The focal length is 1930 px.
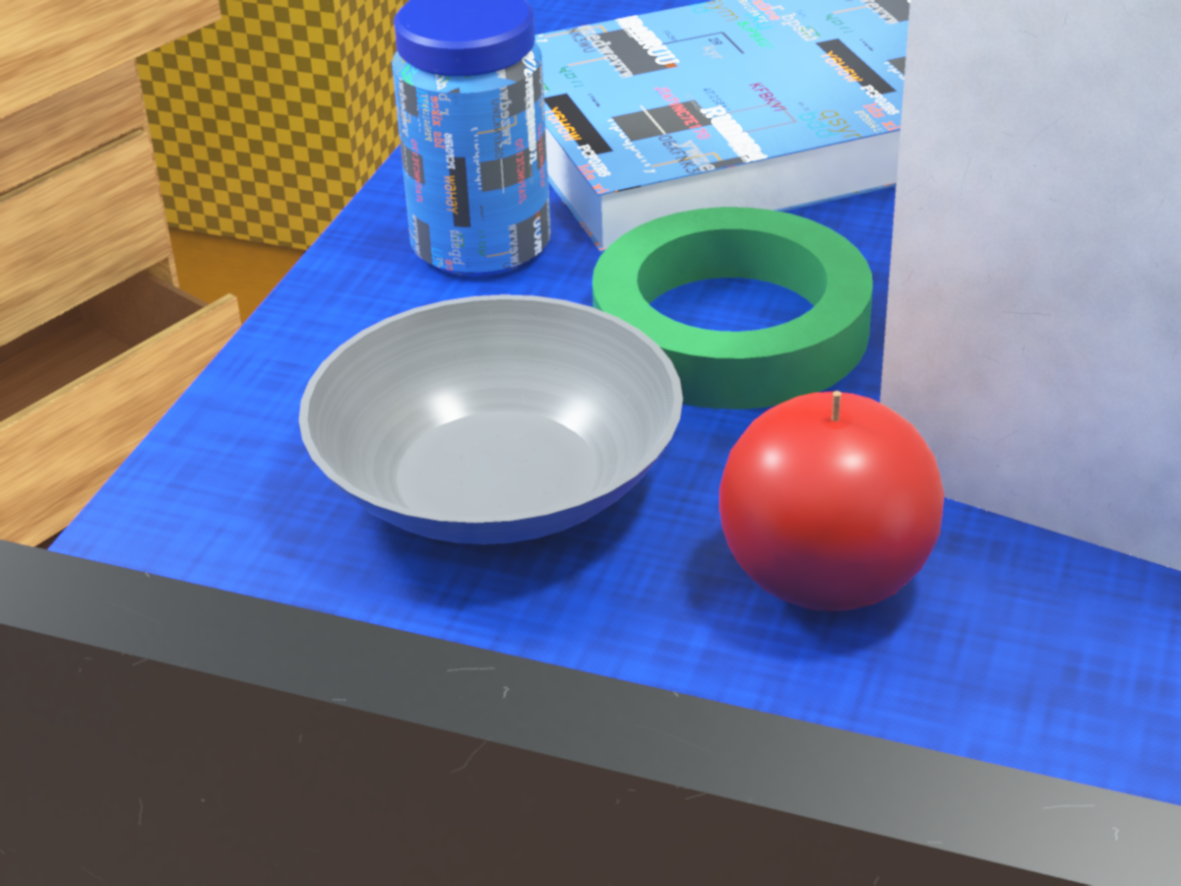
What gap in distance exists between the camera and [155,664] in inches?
13.15

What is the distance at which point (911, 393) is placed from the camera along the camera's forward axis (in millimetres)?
677

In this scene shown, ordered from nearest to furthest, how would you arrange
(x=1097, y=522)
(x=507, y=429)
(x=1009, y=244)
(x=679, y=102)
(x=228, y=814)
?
1. (x=228, y=814)
2. (x=1009, y=244)
3. (x=1097, y=522)
4. (x=507, y=429)
5. (x=679, y=102)

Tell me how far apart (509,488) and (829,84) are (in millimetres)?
297

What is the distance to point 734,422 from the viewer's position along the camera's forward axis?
0.734m

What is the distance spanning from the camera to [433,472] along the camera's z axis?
710 millimetres

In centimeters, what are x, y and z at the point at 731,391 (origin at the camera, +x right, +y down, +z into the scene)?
(5.4, -2.0, 73.6)

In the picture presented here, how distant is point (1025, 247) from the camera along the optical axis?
0.621m

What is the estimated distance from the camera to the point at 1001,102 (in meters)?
0.597

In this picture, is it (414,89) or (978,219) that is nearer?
(978,219)

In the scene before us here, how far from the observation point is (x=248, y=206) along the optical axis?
2.503 meters

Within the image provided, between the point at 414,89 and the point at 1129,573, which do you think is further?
the point at 414,89

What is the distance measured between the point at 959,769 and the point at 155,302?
202.4cm

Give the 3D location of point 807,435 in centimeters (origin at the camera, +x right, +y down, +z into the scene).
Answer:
(6.9, -0.2, 61.7)

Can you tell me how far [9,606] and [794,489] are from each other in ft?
1.027

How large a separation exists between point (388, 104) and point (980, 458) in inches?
74.44

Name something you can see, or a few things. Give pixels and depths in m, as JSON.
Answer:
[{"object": "jar", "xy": [472, 133], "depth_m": 0.774}, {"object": "bowl", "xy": [491, 416], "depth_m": 0.735}]

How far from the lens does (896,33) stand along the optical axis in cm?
92.9
